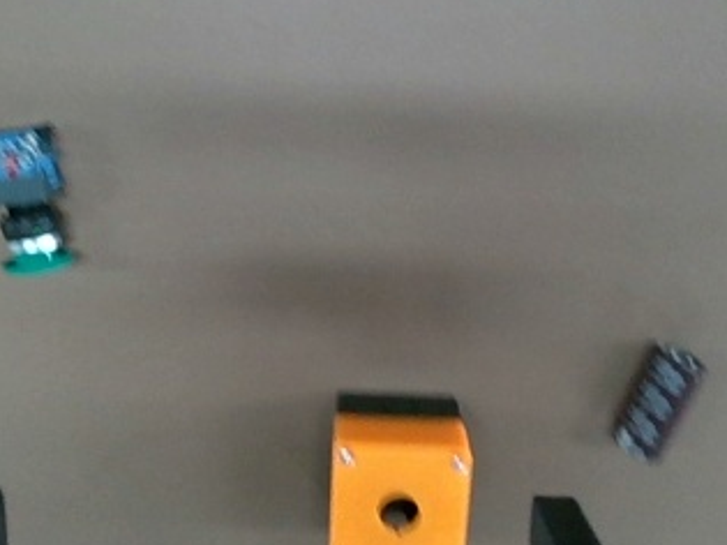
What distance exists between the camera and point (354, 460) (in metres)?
0.478

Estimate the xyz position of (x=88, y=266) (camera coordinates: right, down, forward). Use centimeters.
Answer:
(-15.6, -0.4, 50.5)

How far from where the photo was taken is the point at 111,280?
0.508m

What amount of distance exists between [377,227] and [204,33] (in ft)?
0.464

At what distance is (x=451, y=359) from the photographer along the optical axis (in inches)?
20.64

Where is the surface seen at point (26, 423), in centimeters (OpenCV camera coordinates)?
(-20.2, 9.0, 53.7)

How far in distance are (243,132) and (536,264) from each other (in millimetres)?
179

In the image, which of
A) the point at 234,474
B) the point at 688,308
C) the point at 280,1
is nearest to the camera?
the point at 280,1

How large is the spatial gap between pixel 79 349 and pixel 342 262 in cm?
16.3

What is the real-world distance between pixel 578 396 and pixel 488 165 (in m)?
0.149

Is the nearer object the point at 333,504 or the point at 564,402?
the point at 333,504

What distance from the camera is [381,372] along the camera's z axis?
1.729 ft

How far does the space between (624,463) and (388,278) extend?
18.3 cm

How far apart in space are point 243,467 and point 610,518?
0.224 metres

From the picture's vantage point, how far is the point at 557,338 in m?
0.520

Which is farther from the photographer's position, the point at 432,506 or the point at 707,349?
the point at 707,349

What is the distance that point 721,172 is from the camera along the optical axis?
0.489 metres

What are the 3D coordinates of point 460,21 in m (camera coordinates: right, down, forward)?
(0.051, -0.132, 0.462)

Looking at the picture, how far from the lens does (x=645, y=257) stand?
0.505 metres

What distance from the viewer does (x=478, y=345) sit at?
52.1cm

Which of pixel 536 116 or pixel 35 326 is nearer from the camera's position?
pixel 536 116

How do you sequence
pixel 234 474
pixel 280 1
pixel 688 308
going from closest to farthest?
pixel 280 1 → pixel 688 308 → pixel 234 474

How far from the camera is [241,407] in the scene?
0.534m
